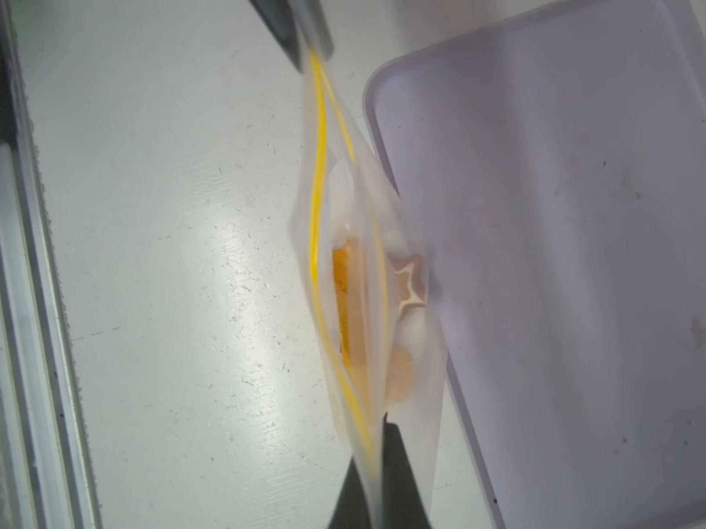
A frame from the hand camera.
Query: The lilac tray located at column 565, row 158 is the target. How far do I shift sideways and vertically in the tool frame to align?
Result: right: 18.0 cm, up: 5.6 cm
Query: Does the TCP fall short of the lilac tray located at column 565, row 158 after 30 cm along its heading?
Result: no
